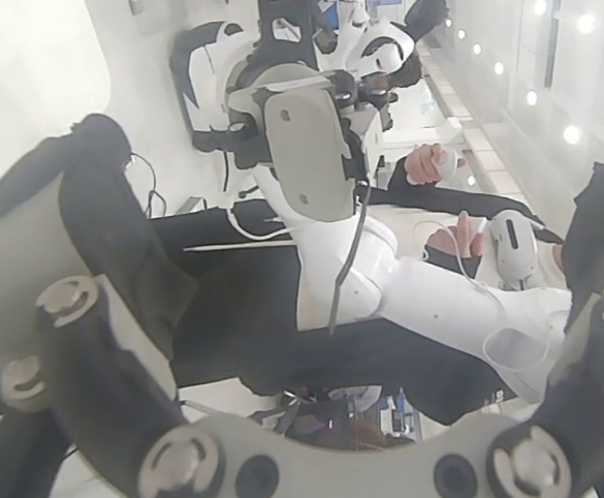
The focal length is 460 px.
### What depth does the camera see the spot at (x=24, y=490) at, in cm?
8.9 centimeters

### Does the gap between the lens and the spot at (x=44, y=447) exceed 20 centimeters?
Nope

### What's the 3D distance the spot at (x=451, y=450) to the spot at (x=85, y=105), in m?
0.600 meters

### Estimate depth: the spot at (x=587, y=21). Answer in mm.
4561 millimeters

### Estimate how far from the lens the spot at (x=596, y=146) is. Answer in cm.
494.3 centimeters

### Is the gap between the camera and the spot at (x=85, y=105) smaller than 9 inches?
Nope

